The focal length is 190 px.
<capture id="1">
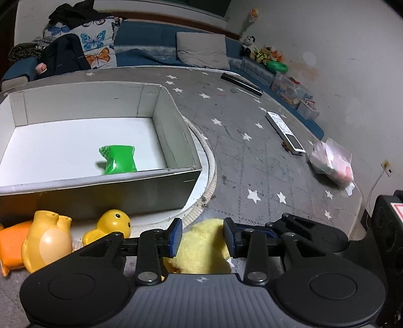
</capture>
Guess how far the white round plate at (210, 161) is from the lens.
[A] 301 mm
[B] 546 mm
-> [A]
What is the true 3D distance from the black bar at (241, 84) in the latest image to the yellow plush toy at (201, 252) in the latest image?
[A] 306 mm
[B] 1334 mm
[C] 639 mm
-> [C]
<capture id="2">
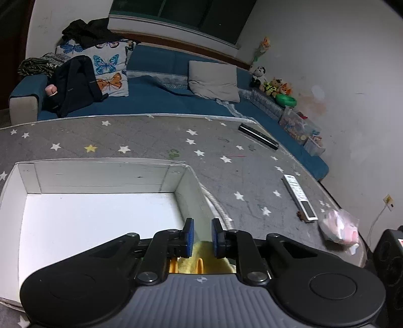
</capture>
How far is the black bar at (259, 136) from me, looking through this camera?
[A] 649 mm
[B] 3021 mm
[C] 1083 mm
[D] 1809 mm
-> [A]
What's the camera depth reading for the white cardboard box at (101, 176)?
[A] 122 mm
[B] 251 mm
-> [B]
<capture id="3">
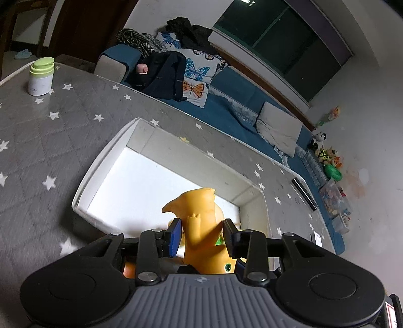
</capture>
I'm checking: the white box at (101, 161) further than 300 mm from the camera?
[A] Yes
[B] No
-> [B]
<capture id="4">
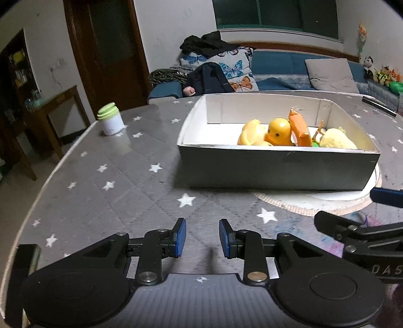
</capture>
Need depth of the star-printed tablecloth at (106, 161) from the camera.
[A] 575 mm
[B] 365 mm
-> [B]
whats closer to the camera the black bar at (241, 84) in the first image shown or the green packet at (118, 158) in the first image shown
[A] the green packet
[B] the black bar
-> [A]
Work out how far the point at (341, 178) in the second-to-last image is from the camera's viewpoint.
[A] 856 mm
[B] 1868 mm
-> [B]
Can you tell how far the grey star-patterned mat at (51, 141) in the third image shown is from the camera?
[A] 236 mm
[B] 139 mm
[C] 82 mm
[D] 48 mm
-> [A]
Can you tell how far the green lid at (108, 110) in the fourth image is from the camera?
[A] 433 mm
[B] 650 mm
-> [A]
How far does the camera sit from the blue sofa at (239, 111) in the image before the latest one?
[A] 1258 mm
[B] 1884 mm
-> [B]
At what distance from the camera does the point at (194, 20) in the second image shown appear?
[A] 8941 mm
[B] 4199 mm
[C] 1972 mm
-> [C]
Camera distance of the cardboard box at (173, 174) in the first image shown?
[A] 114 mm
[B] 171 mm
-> [B]
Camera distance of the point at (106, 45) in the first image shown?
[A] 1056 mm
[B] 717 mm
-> [A]
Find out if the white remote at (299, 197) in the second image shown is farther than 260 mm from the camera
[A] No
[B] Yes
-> [B]
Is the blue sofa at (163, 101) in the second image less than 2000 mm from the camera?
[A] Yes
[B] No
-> [A]
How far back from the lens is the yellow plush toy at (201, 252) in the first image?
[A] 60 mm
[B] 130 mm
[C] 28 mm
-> [B]
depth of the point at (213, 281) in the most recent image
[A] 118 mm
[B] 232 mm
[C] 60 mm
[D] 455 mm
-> [C]
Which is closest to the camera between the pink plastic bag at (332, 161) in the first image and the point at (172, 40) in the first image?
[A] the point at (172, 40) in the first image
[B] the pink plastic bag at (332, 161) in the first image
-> [B]
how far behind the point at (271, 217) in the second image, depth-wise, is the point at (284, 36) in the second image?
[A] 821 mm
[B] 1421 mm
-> [B]
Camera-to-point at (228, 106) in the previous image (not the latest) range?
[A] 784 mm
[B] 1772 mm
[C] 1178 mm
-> [B]
